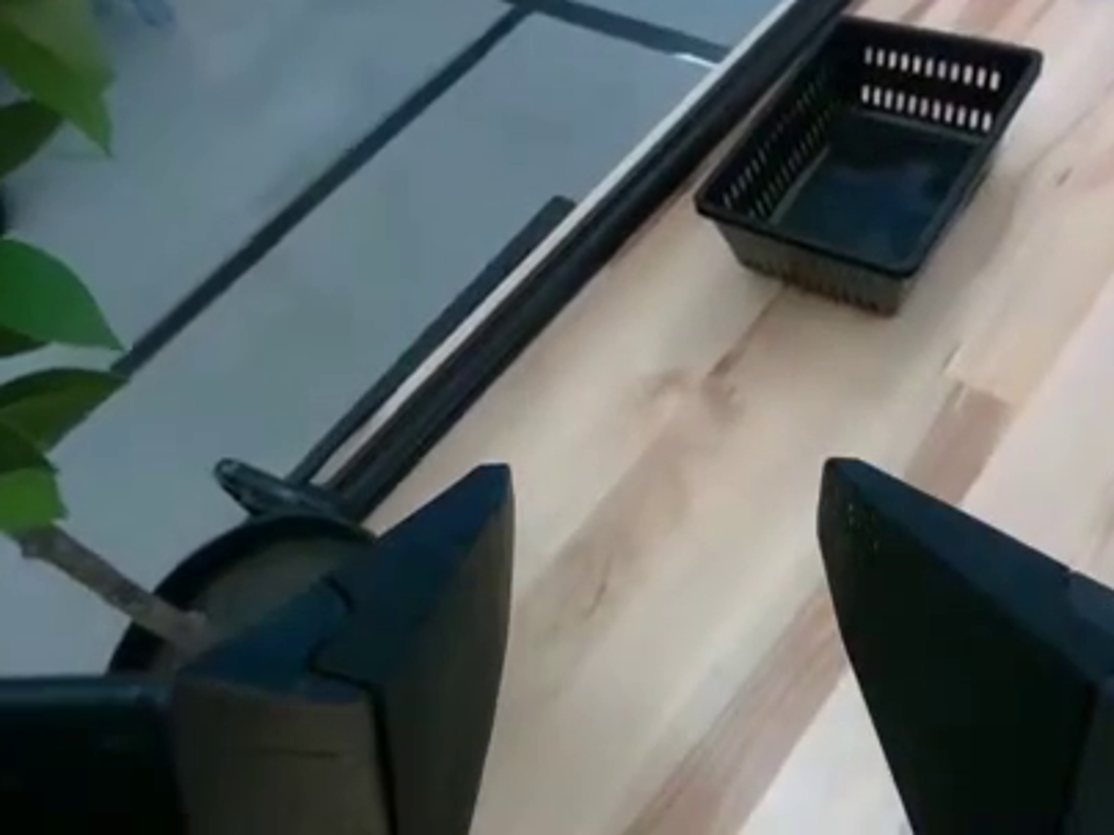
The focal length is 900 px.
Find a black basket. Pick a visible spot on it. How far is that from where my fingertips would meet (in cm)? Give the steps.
Where the fingertips would meet: at (664, 504), depth ≈ 11.0 cm
Black basket: at (834, 197), depth ≈ 49.4 cm
Ahead = object depth − fingertip depth = 49.4 − 11.0 = 38.4 cm
Right of the fingertips ≈ 13.0 cm
Down from the fingertips ≈ -10.3 cm
Straight-line distance = √(ahead² + right² + down²) = √(38.4² + 13.0² + (-10.3)²) = 41.8 cm
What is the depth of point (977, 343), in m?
0.424
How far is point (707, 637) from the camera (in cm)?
37.7
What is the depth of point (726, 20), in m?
2.022
